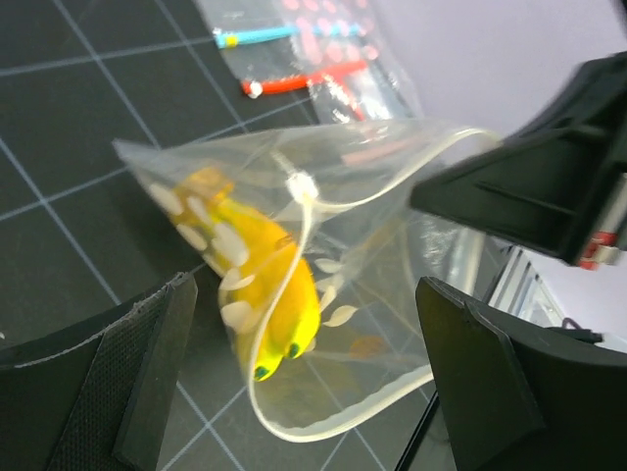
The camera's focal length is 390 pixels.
* **estimated depth of the surface at <411, 441>:** 42.6 centimeters
* **distance from camera to the surface at <182, 410>:** 29.9 centimeters
* **the surface at <223, 110> range from camera:** 42.2 centimeters
* **line length the surface at <406, 114> to the surface at <411, 441>:** 48.7 centimeters
* **spatial distance the surface at <182, 410> to the surface at <446, 111>:** 63.1 centimeters
